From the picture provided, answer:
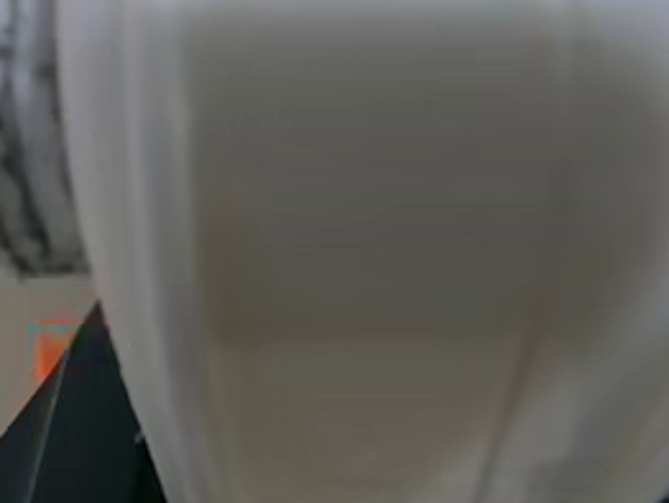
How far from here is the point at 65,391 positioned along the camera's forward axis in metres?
0.07

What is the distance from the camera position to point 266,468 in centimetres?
5.9

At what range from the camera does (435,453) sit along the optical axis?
0.193 feet

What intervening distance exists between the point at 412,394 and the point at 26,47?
0.03 m

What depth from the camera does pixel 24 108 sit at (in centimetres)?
5.9

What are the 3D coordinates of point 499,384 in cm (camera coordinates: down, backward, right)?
(0.7, -5.7, 0.9)

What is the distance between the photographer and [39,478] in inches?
2.56

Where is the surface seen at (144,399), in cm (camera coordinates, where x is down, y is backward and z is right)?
(0.9, -5.8, -1.1)

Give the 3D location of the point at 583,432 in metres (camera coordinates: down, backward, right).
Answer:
(0.010, -0.059, 0.014)

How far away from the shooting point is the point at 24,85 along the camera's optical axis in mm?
59

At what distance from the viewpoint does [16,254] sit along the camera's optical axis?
0.213 ft

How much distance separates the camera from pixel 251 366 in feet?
0.18

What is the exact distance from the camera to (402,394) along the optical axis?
2.22 inches
